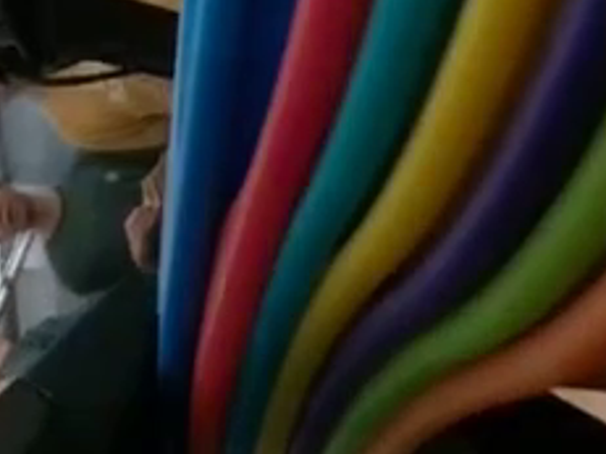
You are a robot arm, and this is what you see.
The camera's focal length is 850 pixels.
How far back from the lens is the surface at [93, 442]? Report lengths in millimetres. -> ~63 mm
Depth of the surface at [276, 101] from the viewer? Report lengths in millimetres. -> ~71 mm
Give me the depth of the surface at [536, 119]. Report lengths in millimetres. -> ~62 mm
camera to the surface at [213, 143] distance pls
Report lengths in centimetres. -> ~8 cm
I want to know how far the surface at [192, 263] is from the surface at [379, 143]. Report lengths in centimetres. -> ~2 cm
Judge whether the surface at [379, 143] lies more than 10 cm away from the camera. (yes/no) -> no
